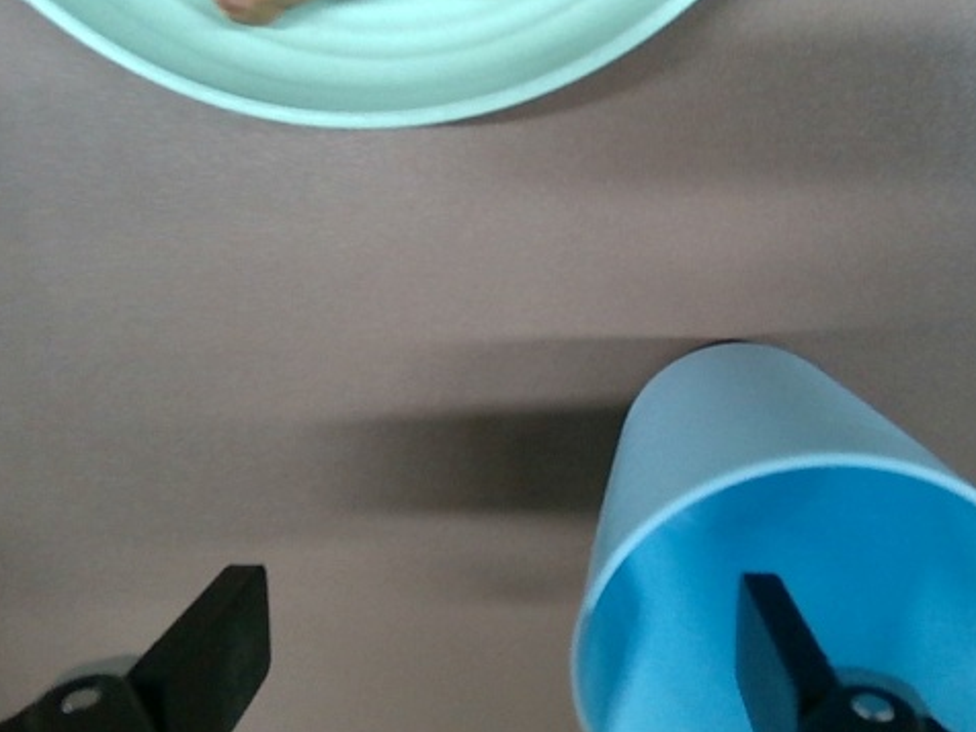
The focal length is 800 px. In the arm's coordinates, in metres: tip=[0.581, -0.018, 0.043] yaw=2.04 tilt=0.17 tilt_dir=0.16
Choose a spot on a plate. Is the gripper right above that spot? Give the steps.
Plate: pixel (505, 37)
Spot straight below the gripper: (524, 502)
Gap right in the picture ≈ 0.001 m
Gap up in the picture ≈ 0.116 m
Picture right, in the arm's axes = (cos(yaw), sin(yaw)) = (cos(2.04), sin(2.04)) = (-0.452, 0.892)
Picture up, in the arm's axes = (-sin(yaw), cos(yaw)) = (-0.892, -0.452)
Move = gap right * picture right + gap up * picture up = 0.001 * (-0.452, 0.892) + 0.116 * (-0.892, -0.452) = (-0.104, -0.052) m
Target = tip + move = (0.581, -0.018) + (-0.104, -0.052) = (0.477, -0.070) m
Length of the move = sqrt((-0.104)^2 + (-0.052)^2) = 0.116 m
Lined up (within 0.02 m)? 0.116 >= 0.02, so no
